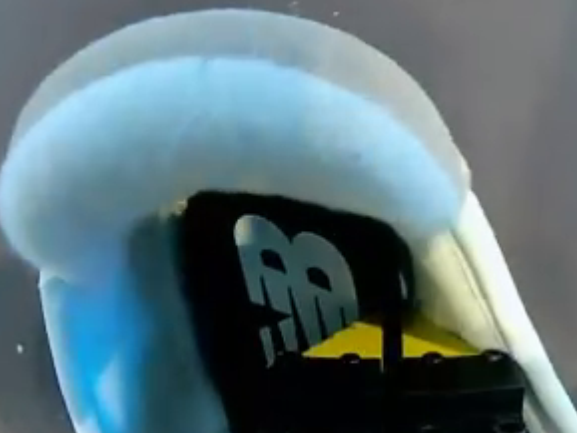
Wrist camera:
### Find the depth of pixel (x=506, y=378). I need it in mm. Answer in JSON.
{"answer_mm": 74}

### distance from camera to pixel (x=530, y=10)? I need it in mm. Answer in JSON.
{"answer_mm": 143}

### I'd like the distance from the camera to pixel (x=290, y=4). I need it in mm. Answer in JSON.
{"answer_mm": 144}

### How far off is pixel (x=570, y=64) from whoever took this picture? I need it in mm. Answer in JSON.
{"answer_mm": 143}

